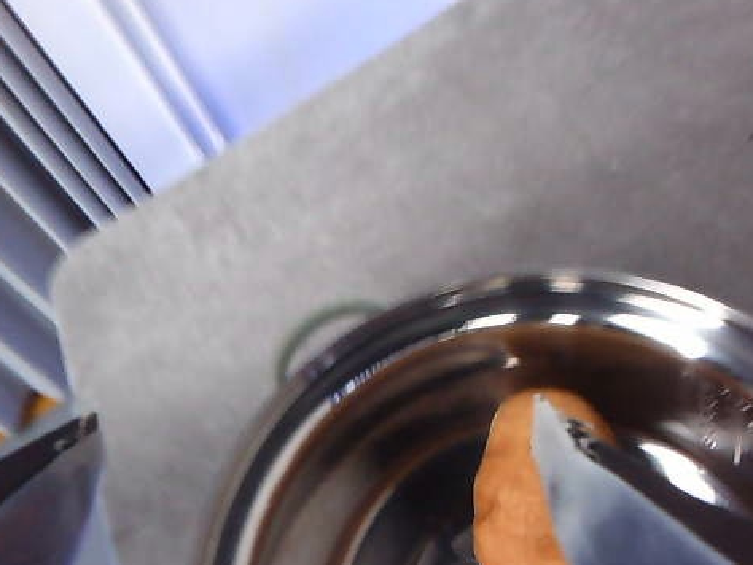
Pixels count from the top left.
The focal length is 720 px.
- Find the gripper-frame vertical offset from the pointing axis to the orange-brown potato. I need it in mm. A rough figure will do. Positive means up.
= -114
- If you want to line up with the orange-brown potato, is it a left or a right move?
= right
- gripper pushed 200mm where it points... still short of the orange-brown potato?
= No.
